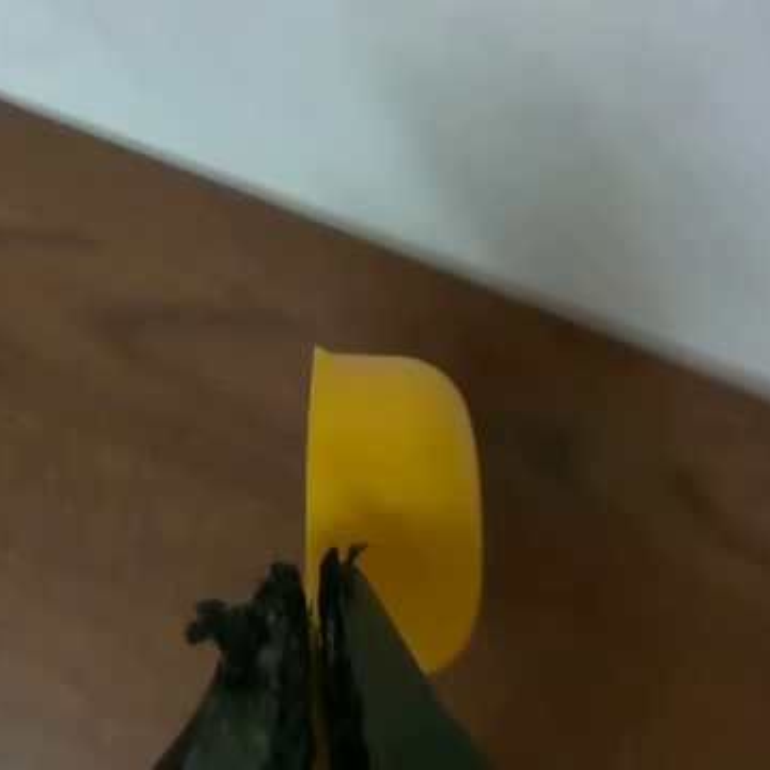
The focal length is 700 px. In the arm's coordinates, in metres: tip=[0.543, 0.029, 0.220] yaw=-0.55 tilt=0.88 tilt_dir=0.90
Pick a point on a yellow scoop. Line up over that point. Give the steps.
Yellow scoop: at (364, 473)
Where the gripper would land: (217, 686)
Offset right in the image ≈ 0.013 m
Offset up in the image ≈ 0.025 m
Image right, in the arm's axes = (cos(yaw), sin(yaw)) = (cos(-0.55), sin(-0.55)) = (0.853, -0.523)
Image up, in the arm's axes = (-sin(yaw), cos(yaw)) = (0.523, 0.853)
Move = offset right × image right + offset up × image up = 0.013 × (0.853, -0.523) + 0.025 × (0.523, 0.853) = (0.024, 0.015) m
New position = tip + move = (0.543, 0.029) + (0.024, 0.015) = (0.567, 0.044) m
Distance to move = √(0.024² + 0.015²) = 0.028 m
Lined up already (within 0.02 m)? 0.028 ≥ 0.02, so no
